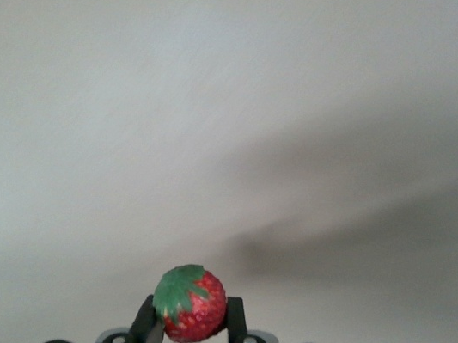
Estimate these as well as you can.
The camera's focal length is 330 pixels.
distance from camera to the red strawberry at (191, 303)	0.134 m
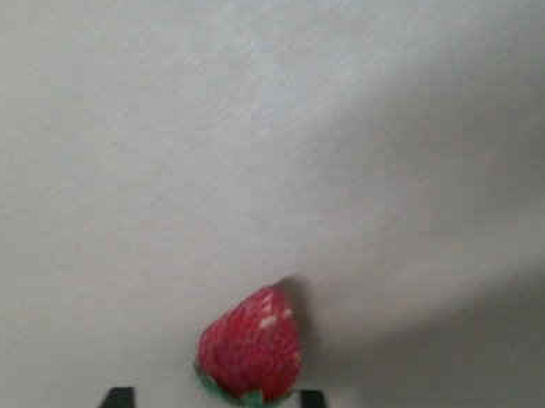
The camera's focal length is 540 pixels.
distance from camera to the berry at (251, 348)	0.166 m
